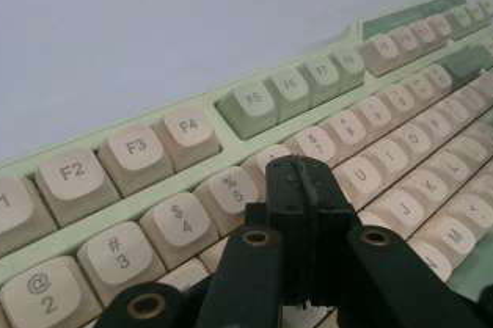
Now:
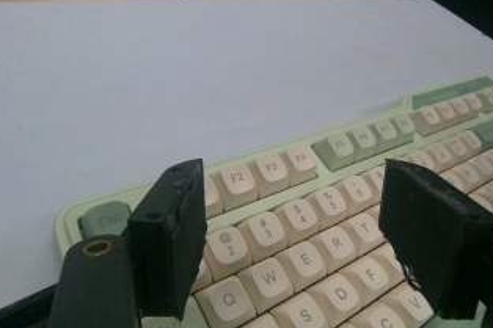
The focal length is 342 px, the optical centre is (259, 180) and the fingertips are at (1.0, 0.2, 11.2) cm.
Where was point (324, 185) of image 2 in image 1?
[228, 165]
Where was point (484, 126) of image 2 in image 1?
[454, 57]
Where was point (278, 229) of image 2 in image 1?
[141, 251]
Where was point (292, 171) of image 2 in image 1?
[175, 149]
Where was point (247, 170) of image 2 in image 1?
[92, 156]
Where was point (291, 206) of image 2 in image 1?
[167, 207]
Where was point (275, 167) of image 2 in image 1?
[143, 145]
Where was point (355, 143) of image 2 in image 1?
[277, 95]
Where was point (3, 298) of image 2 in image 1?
out of view
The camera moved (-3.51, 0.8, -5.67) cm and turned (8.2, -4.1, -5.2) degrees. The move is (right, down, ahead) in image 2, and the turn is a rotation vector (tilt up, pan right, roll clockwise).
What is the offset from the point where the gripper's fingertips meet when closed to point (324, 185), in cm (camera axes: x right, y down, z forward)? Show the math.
Same point in image 1: (228, 165)
Lens distortion: small
Corrected for the turn = (228, 165) rotated by (-8.2, 4.1, 5.2) degrees = (252, 212)
Shift in x = 252 - 324 = -72 px
Pixels from centre = 252 - 259 = -7 px
Depth = (focal length · move right - pixels from centre · move ahead) / shift = (342 · (-3.51) - (-7) · (-5.67)) / (-72) = (-1200.42 - 39.69) / (-72) = -1240.11 / (-72) = 17.2 cm
Right of the camera = (x - centre x) · depth / focal length = (324 - 259) · 17.2 / 342 = 3.3 cm
Down from the camera = (y - centre y) · depth / focal length = (185 - 180) · 17.2 / 342 = 0.3 cm
From the fingertips = (right, down, depth) - fingertips = (3.3, 0.3, 17.2) - (1.0, 0.2, 11.2) = (2.3, 0.1, 6.0) cm
Is that point where the fingertips would close? no
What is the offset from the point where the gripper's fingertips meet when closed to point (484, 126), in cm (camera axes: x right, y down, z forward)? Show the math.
Same point in image 1: (454, 57)
Lens distortion: small
Corrected for the turn = (454, 57) rotated by (-8.2, 4.1, 5.2) degrees = (488, 125)
Shift in x = 488 - 484 = 4 px, too small to triangulate
Depth by eye ≈ 24.2 cm
Right of the camera ≈ 16.1 cm
Down from the camera ≈ -3.9 cm
From the fingertips = (right, down, depth) - fingertips = (16.1, -3.9, 24.2) - (1.0, 0.2, 11.2) = (15.1, -4.1, 13.0) cm
Is that point where the fingertips would close? no
